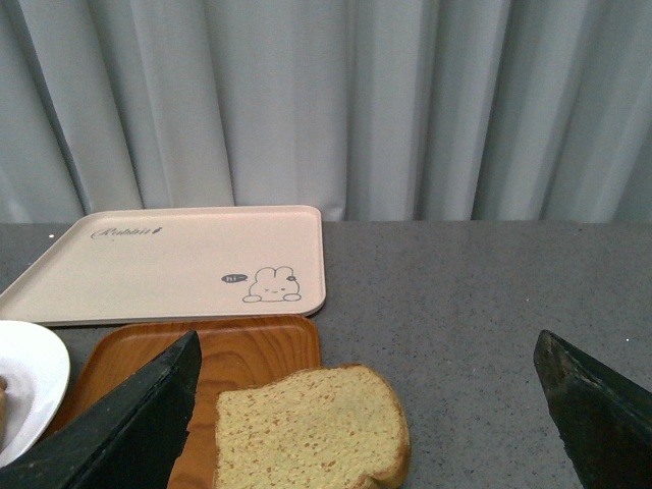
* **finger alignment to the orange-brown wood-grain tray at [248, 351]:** left 8.7 cm; down 22.0 cm
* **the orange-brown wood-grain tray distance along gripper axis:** 22.1 cm
